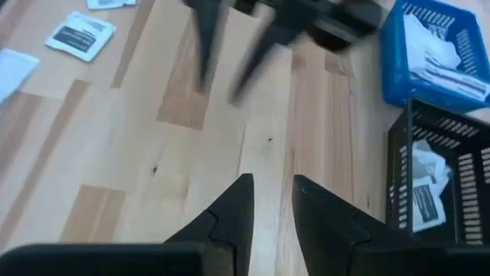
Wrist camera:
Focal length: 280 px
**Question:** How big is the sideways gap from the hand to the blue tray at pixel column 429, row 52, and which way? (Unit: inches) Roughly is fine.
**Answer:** 8 in to the right

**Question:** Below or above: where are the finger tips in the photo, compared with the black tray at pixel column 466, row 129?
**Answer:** below

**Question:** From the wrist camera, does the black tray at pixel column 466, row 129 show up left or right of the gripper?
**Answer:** right

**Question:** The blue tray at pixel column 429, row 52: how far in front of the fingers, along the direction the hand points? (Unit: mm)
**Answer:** 262 mm

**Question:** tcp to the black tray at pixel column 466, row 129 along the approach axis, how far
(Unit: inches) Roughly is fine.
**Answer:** 7 in

